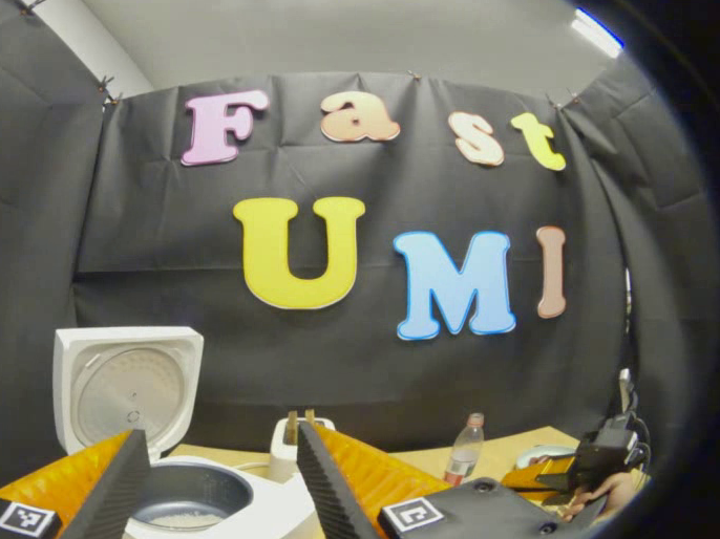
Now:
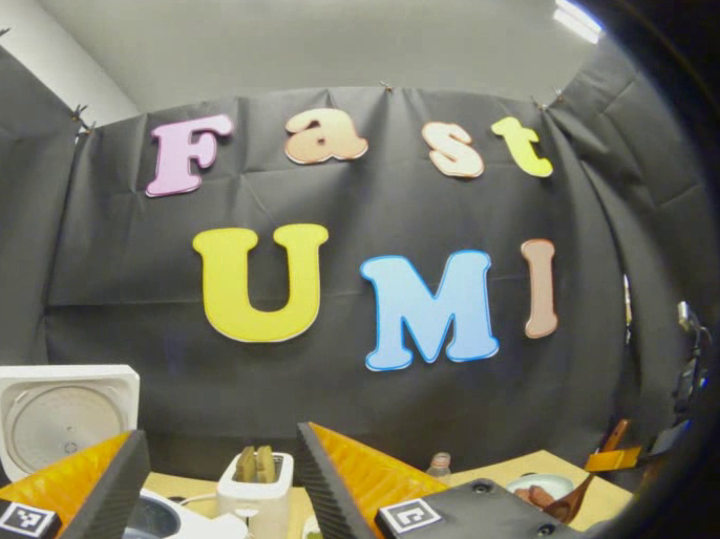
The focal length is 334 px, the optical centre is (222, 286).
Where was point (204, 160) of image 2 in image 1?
[240, 133]
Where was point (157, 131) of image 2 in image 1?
[191, 103]
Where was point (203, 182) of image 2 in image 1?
[240, 154]
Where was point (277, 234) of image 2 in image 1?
[317, 205]
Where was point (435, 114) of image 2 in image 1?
[459, 105]
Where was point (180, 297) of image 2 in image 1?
[217, 264]
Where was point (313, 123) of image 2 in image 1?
[347, 104]
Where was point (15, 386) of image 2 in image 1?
[89, 348]
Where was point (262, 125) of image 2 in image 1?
[297, 103]
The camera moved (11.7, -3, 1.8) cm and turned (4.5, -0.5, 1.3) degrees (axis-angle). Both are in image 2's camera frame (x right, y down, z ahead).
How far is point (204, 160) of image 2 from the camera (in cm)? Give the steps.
In image 1: (240, 133)
Lens distortion: too large to triangulate
Depth by eye ≈ 102.4 cm
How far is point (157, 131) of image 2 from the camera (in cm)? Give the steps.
In image 1: (191, 103)
Lens distortion: too large to triangulate
Depth by eye ≈ 112.4 cm
